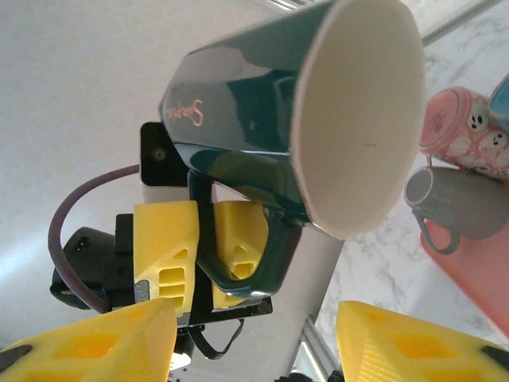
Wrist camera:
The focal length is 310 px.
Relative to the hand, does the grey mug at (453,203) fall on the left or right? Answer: right
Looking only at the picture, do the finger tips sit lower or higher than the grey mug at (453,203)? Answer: lower
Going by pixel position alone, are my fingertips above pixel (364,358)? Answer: yes
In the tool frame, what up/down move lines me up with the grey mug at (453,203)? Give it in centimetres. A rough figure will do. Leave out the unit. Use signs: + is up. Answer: -9
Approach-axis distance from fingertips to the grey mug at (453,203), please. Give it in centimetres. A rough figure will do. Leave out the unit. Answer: 27
